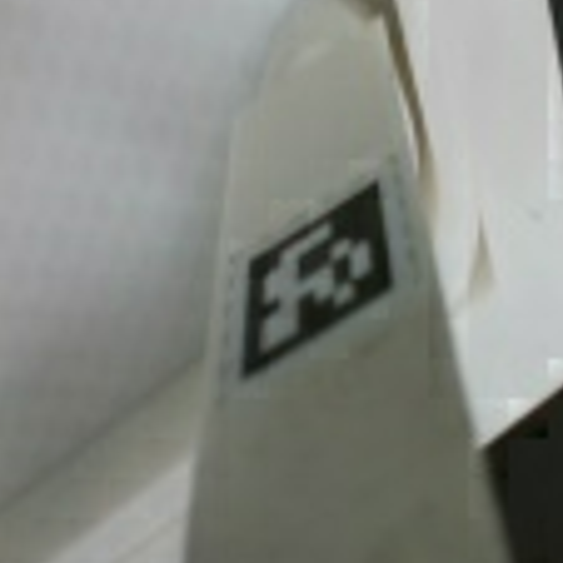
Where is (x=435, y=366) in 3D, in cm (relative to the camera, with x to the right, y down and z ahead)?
(1.6, 0.5, 8.2)

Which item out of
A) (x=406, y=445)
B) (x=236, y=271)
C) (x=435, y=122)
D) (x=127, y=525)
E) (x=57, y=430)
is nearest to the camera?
(x=406, y=445)

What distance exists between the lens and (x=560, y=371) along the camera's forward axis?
0.169 m

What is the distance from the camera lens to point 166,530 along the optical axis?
0.587 ft

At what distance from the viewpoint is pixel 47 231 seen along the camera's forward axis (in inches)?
7.51

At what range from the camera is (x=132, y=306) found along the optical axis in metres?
0.195

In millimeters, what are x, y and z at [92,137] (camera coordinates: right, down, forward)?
(-43, -19, 185)

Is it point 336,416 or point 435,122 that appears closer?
point 336,416

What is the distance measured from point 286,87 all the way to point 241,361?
59 mm

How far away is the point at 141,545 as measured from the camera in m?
0.180

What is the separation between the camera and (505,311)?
6.51 inches

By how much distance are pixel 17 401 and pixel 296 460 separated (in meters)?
0.134

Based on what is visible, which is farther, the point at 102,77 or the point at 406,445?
the point at 102,77

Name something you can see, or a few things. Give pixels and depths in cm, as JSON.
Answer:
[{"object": "white leg", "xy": [331, 520], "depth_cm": 7.6}]

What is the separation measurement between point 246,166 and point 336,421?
61 millimetres

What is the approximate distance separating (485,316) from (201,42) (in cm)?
7.2

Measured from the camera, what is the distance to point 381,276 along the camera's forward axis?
0.321 feet

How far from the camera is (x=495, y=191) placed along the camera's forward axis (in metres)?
0.159
